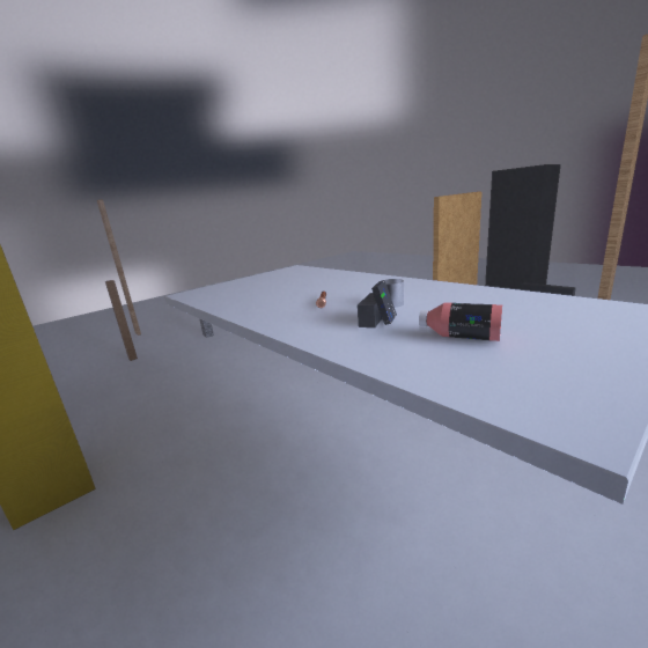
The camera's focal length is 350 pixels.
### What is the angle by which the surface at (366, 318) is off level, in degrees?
90°

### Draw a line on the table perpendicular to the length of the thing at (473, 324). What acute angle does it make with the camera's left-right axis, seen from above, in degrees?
61°

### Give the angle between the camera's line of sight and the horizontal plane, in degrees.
19°

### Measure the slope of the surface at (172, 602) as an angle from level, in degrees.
0°

